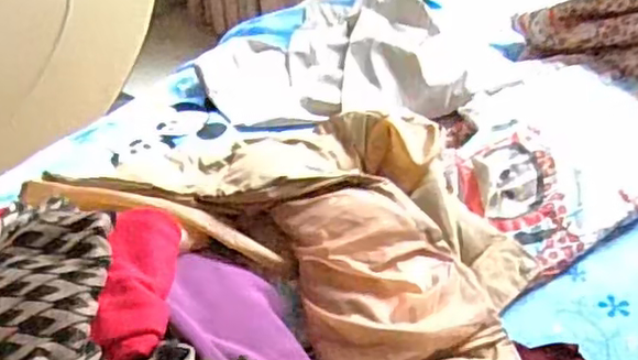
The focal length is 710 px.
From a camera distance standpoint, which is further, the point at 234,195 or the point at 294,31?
the point at 294,31

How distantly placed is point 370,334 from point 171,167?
0.354m

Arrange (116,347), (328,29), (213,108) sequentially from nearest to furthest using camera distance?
1. (116,347)
2. (213,108)
3. (328,29)

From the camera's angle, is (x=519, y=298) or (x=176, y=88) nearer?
(x=519, y=298)

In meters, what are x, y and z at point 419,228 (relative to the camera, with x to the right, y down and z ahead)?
(0.122, 0.059, 0.858)

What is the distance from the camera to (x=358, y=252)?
807mm

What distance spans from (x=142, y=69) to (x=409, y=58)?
54.32 inches

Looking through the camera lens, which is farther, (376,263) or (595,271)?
(595,271)

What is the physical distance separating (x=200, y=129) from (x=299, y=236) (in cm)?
39.4

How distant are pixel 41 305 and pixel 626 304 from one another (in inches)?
26.81

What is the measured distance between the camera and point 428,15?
137.6 centimetres

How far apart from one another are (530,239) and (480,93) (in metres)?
0.303

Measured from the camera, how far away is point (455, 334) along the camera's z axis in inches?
31.10

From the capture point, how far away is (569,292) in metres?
0.898

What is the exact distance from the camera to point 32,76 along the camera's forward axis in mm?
1479

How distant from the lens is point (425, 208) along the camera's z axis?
886 millimetres

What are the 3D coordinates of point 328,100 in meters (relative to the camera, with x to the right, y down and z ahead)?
(0.015, -0.131, 1.190)

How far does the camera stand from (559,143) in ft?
3.180

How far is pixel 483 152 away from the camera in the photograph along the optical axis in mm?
959

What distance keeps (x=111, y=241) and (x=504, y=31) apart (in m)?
0.955

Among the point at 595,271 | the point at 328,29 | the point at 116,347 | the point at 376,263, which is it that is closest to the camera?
the point at 116,347

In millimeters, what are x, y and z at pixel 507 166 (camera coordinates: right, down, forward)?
(255, -17, 961)

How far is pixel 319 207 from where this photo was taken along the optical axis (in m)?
0.836
